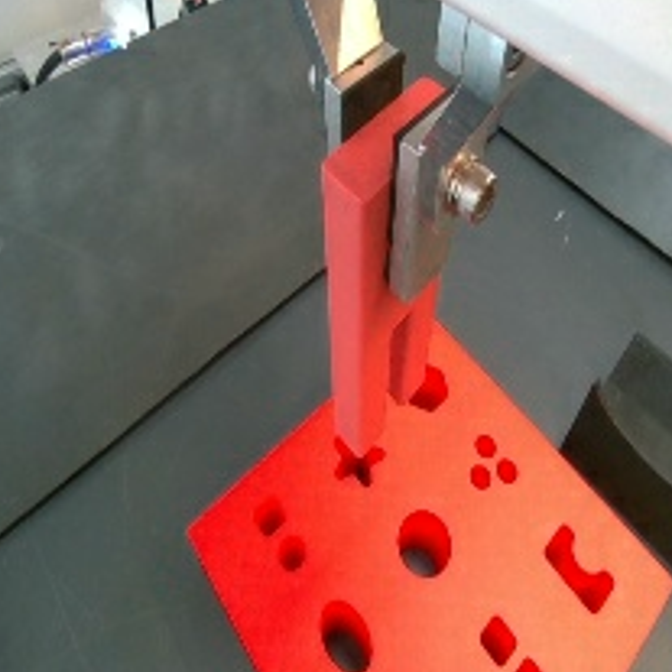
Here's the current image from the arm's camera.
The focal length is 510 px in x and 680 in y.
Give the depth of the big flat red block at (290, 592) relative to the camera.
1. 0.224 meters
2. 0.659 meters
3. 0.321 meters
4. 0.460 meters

3

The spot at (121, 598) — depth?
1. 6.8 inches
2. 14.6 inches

2

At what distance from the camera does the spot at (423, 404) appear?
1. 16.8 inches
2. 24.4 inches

1

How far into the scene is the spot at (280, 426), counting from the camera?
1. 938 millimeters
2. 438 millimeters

2

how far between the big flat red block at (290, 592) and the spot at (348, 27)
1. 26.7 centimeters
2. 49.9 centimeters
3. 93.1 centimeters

1

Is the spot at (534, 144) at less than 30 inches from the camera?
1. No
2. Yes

2

